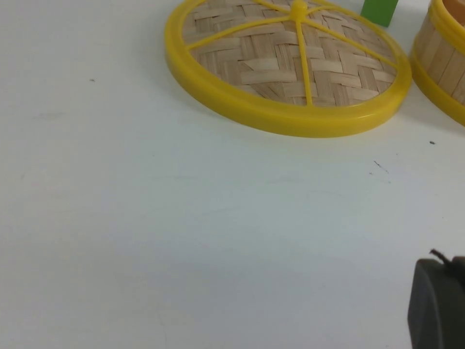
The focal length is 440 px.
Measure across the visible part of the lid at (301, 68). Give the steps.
Actual size ≈ 21.7 cm
Edge pixels: (170, 68), (409, 68)
Size in pixels = 409 - 170 = 239 px
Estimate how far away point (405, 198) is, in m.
0.302
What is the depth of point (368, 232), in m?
0.274
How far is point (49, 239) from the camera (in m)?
0.231
